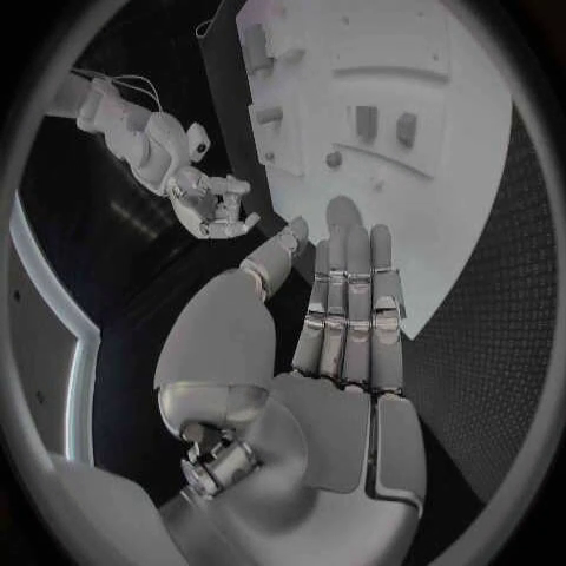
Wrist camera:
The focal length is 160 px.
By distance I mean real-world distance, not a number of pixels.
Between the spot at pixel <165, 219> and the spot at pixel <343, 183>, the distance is 117.5cm.
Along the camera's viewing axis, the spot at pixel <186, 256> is 112.4cm out.
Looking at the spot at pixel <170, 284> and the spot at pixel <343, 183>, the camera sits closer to the spot at pixel <343, 183>.
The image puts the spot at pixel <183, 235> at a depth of 105.0cm.
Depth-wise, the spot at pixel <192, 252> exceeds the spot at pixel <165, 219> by 23.3cm.
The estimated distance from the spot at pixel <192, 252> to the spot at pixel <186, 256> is 6.0cm.
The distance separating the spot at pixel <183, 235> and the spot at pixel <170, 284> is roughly 31.3cm.
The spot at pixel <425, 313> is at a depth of 14.7cm.
